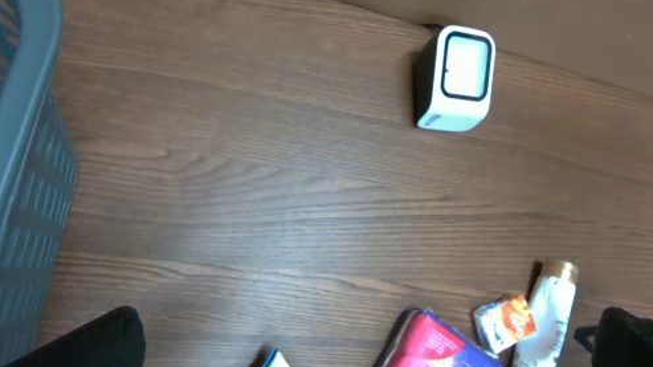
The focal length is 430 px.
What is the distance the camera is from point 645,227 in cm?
68.9

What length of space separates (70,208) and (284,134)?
24.1 cm

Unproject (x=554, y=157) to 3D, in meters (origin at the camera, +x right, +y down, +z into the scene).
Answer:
(0.366, -0.042, 0.661)

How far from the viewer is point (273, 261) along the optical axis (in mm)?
508

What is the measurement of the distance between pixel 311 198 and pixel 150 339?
0.23 meters

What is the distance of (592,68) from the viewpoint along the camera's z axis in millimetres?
696

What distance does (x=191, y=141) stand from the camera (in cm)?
51.0

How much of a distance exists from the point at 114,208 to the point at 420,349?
36.7cm

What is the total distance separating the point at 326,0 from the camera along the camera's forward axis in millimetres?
599

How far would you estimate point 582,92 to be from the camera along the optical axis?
706mm

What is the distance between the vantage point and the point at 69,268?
45.1 centimetres

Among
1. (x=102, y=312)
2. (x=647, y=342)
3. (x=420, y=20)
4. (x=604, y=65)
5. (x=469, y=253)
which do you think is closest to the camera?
(x=647, y=342)

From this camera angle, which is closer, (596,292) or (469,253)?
(469,253)

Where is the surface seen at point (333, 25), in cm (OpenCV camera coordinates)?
(1.0, -21.8, 59.4)

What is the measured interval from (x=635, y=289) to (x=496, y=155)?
1.069ft

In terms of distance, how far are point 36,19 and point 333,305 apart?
1.325 feet

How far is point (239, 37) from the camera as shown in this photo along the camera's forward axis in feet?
1.81

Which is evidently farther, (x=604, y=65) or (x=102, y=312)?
(x=604, y=65)

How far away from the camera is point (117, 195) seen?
47.7cm

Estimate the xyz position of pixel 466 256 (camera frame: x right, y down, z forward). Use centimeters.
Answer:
(19.4, 10.1, 58.1)

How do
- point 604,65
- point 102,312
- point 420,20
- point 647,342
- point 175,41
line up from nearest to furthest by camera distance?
point 647,342 → point 102,312 → point 175,41 → point 420,20 → point 604,65

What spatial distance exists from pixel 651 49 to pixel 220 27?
2.110ft

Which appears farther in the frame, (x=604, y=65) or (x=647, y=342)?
(x=604, y=65)
